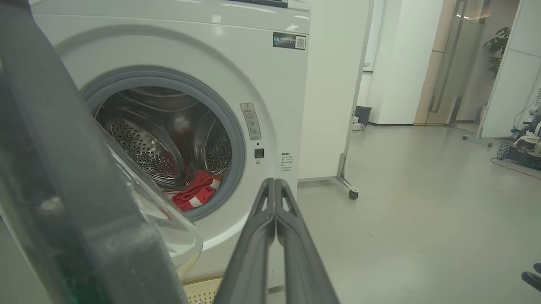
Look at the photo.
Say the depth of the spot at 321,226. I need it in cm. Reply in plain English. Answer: Relative to the camera, the spot at 321,226 sits at a depth of 100.9 cm.
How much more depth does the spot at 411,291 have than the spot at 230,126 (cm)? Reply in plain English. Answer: Compared with the spot at 230,126, the spot at 411,291 is farther from the lens by 31.8 cm.
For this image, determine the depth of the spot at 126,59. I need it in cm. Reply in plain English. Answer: Relative to the camera, the spot at 126,59 sits at a depth of 32.8 cm.
